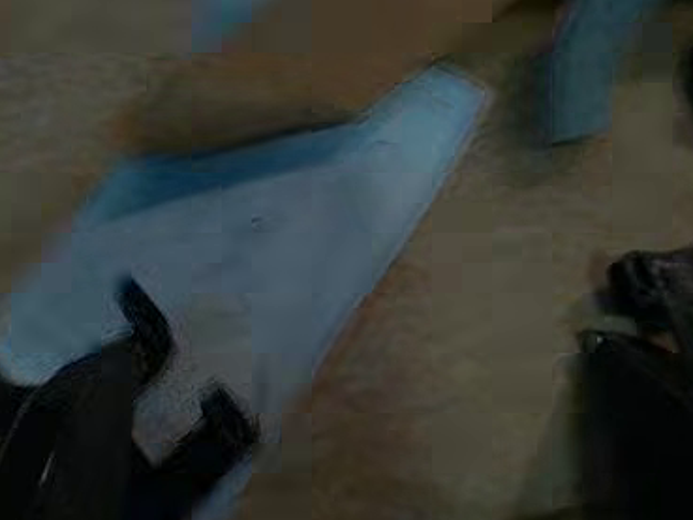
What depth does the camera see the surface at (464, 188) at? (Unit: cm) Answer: 12.5 centimetres.
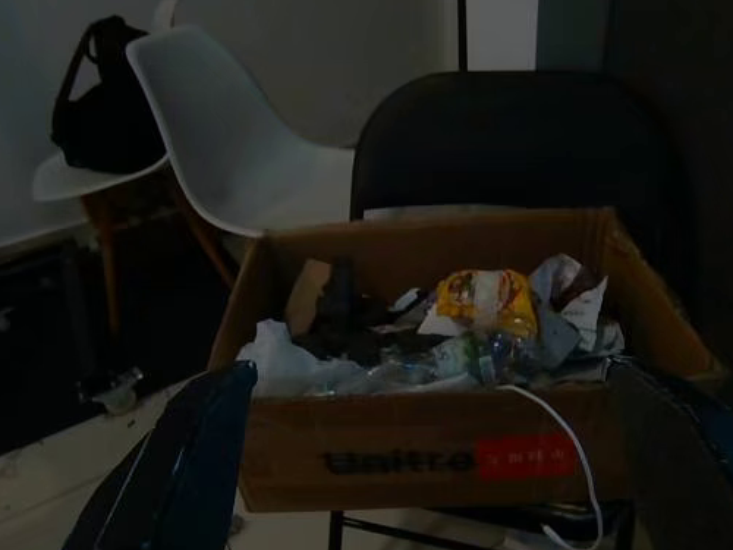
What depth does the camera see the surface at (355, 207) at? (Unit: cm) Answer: 82.1 centimetres.
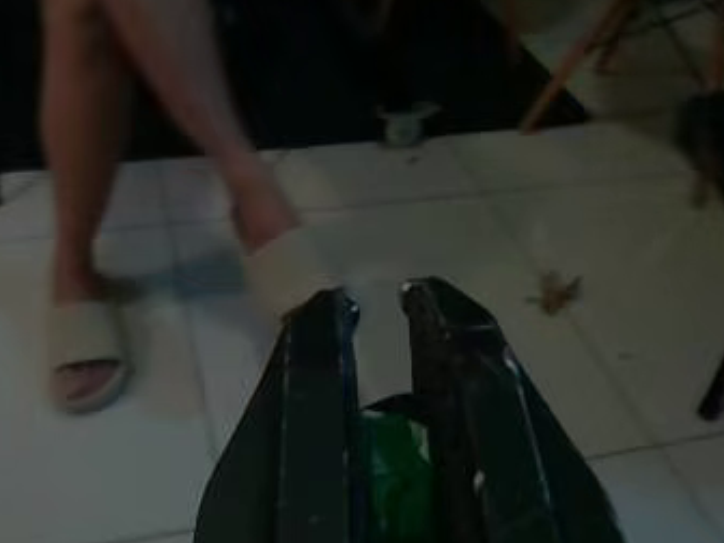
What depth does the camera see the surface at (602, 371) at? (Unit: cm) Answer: 116.4 centimetres.
